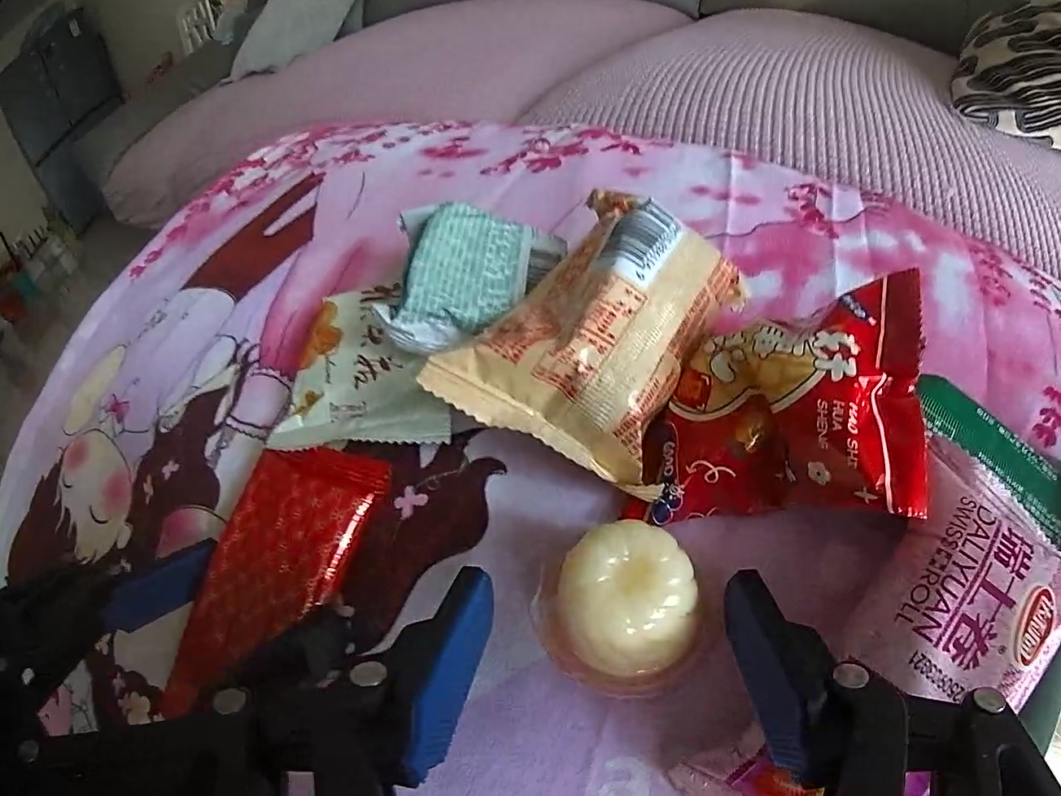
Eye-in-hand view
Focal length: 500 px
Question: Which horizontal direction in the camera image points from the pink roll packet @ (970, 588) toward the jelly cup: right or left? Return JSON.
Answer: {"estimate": "left"}

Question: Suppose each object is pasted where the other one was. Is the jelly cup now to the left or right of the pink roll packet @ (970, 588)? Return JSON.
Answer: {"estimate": "right"}

